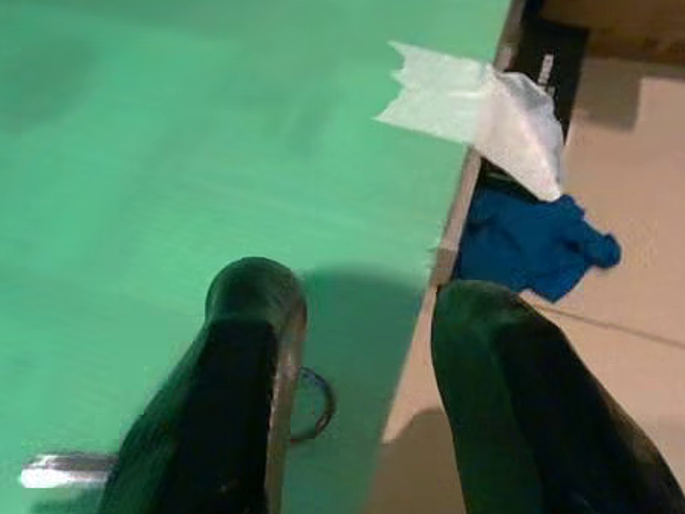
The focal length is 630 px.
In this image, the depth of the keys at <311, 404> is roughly 0.173 m.
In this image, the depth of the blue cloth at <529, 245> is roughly 0.860 m.
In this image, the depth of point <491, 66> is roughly 0.250 m.
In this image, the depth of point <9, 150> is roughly 0.232 m.
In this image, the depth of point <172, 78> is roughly 0.251 m.
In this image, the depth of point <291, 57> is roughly 0.256 m.
